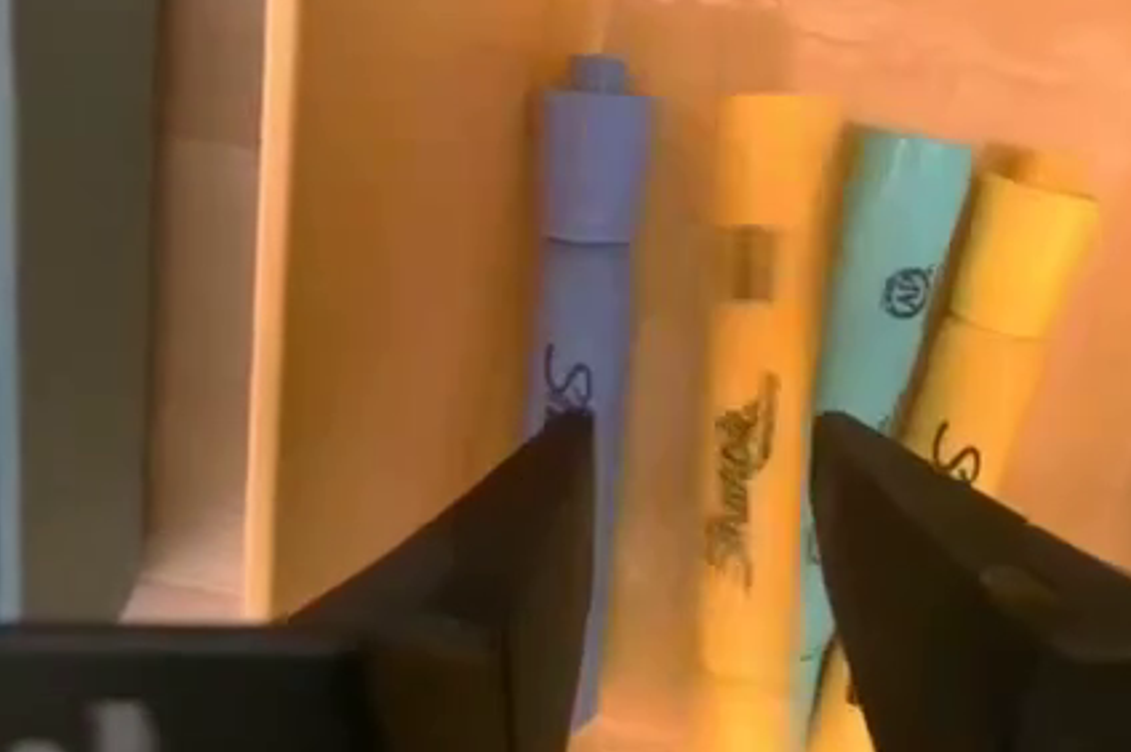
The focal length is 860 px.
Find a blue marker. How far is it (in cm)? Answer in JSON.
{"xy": [596, 124], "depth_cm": 13.2}
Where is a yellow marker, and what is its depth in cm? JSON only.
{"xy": [780, 129], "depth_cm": 13.1}
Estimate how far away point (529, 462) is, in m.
0.085
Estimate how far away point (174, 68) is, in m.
0.149
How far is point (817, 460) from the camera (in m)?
0.103
